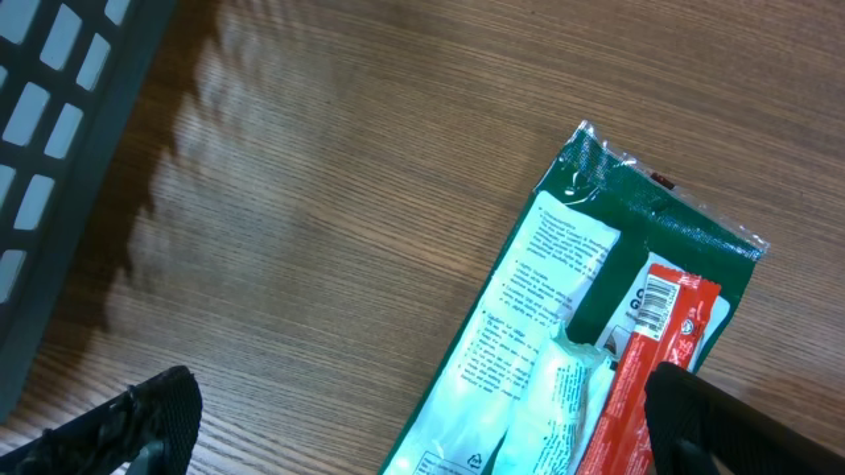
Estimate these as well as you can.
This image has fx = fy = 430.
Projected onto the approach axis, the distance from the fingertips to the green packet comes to 6.1 inches.
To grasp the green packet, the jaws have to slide right.
